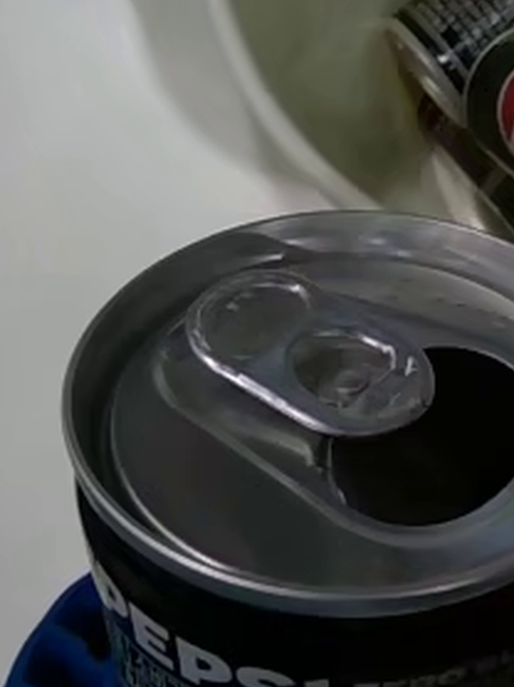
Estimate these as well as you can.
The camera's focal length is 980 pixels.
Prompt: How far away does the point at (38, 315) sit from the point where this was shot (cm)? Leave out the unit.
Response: 48.6

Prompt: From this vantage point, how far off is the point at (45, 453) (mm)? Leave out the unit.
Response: 479

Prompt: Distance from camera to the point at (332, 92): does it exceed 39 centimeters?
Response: No

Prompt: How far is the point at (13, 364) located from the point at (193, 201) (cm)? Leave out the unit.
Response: 11.9

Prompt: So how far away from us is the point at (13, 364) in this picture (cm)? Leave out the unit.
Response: 48.8

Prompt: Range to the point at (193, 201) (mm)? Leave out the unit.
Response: 465

